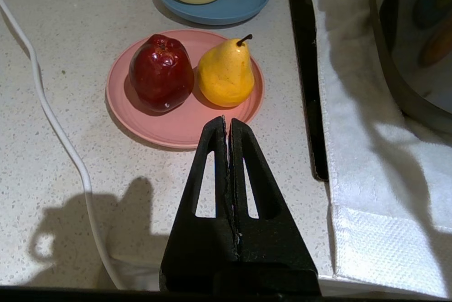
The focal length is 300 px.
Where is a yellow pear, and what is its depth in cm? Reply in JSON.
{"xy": [225, 72], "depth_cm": 33.5}
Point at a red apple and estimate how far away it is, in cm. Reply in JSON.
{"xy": [160, 68], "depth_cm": 31.3}
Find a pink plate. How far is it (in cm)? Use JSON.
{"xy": [170, 129], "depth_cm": 36.2}
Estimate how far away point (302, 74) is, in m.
0.431
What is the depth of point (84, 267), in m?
0.281
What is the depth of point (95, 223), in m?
0.301
